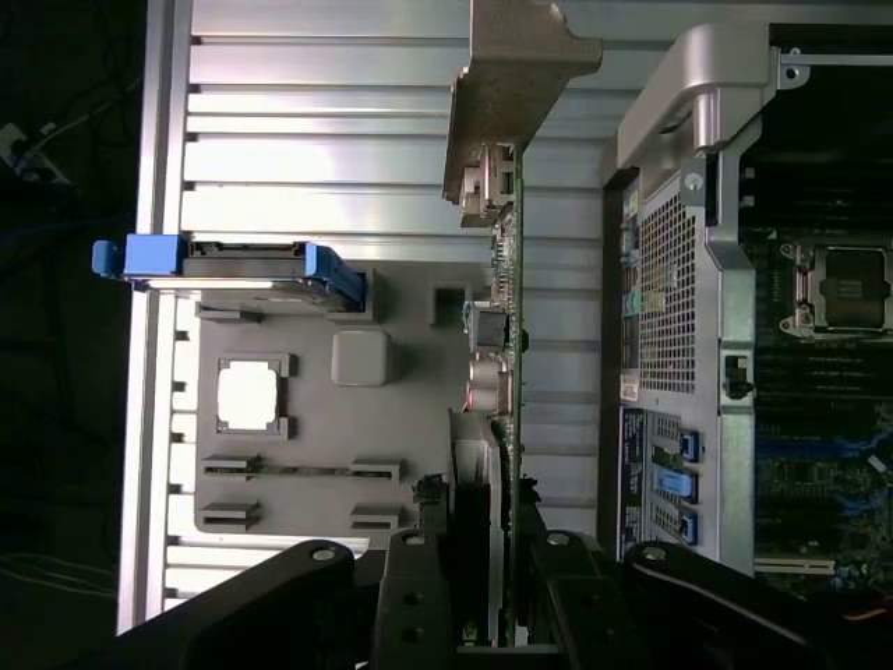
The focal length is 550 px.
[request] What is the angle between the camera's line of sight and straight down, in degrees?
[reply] About 6 deg.
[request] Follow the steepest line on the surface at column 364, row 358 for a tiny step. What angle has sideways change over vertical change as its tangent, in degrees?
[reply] About 87 deg.
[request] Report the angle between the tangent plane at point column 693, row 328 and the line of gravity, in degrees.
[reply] About 2 deg.
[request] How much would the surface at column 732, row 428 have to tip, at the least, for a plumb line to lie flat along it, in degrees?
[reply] About 89 deg.
